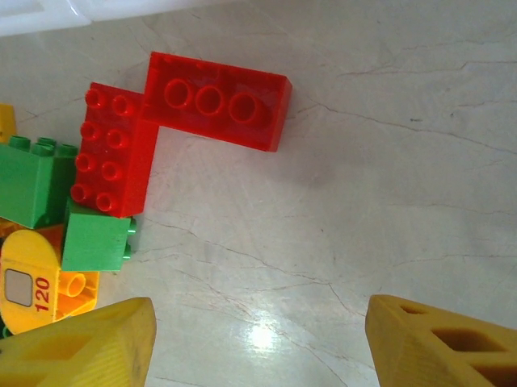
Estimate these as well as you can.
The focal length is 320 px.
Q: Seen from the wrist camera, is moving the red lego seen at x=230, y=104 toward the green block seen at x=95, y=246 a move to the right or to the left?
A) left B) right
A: A
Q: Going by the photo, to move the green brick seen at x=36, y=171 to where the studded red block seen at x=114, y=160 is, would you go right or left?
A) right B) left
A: A
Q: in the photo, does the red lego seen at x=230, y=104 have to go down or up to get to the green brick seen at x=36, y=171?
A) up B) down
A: B
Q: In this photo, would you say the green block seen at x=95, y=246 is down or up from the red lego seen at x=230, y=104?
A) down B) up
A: A
